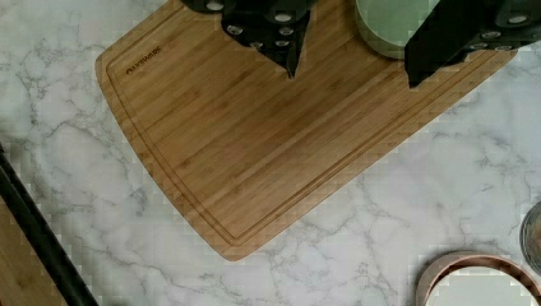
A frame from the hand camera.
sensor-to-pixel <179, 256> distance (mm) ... 454
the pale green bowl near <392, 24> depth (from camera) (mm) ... 422
